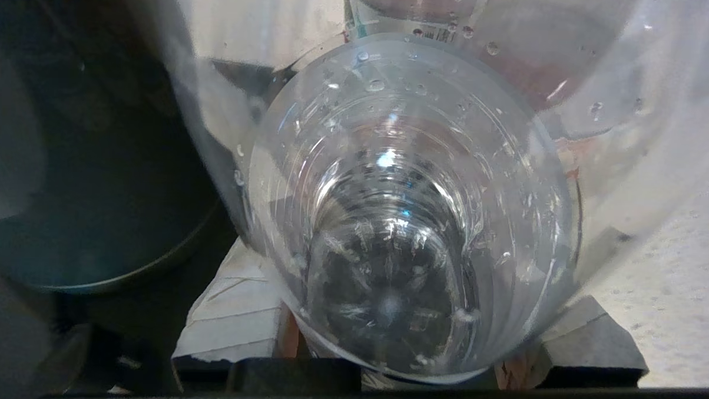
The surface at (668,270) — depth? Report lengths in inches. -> 8.6 inches
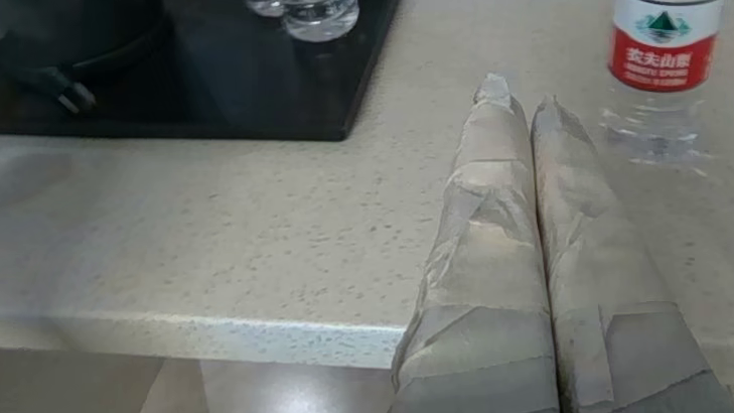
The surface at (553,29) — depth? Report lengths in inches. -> 20.5 inches
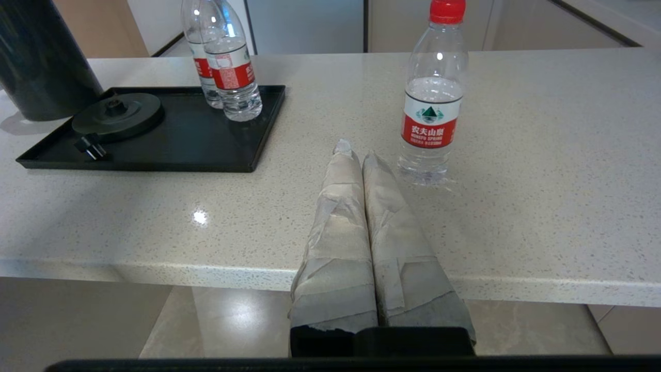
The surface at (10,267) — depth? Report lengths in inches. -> 14.7 inches
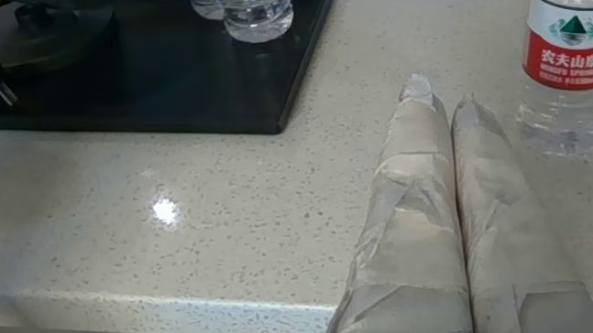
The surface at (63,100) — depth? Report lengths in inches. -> 20.8 inches
